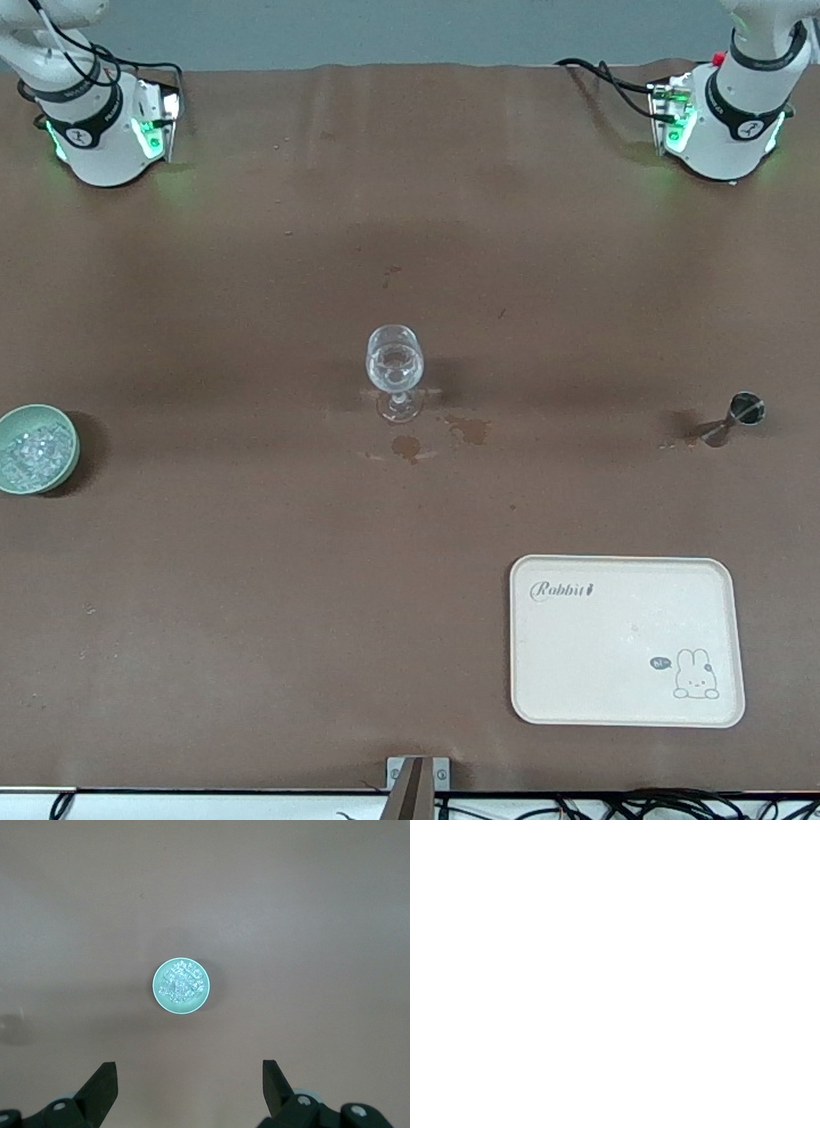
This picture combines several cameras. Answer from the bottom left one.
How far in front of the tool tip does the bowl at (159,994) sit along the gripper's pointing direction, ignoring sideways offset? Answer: About 43.6 cm.
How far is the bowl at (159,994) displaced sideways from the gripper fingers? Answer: Left 9.9 cm.
